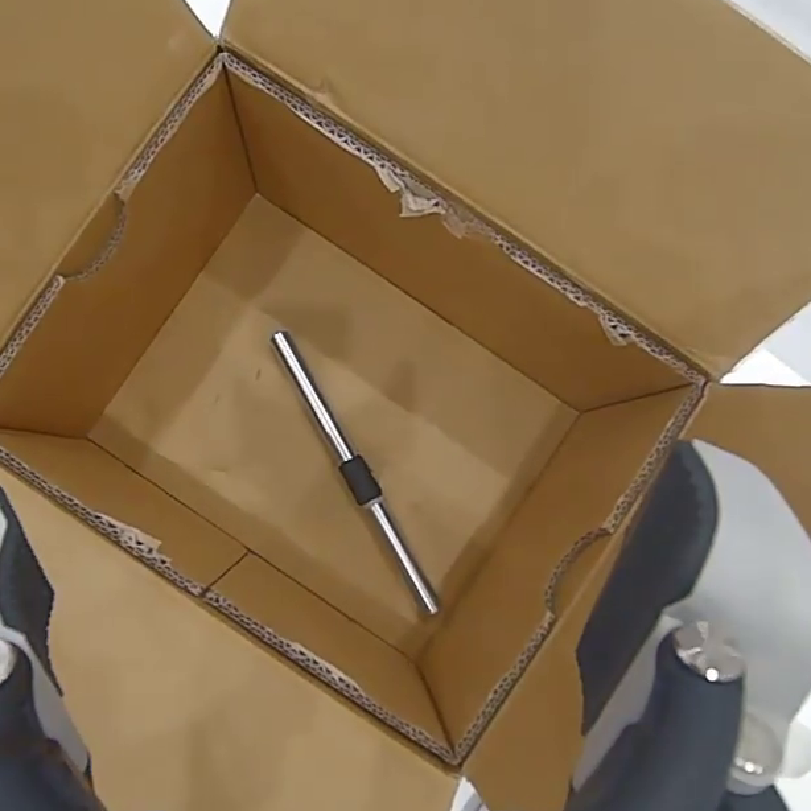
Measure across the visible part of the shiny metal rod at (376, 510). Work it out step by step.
Actual size ≈ 22.4 cm
Endpoints: (277, 332), (434, 614)
Size in pixels = √((434 − 277)² + (614 − 332)²) = 323 px
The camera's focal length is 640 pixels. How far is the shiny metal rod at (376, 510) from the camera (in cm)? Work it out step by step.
Depth = focal length × actual size ÷ size in pixels = 640 × 22.4 ÷ 323 = 44.4 cm
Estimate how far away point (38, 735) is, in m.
0.074
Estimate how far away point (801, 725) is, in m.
0.468
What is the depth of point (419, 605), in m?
0.454
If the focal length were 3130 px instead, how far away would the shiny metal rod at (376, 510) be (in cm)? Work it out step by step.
Depth = focal length × actual size ÷ size in pixels = 3130 × 22.4 ÷ 323 = 217.1 cm
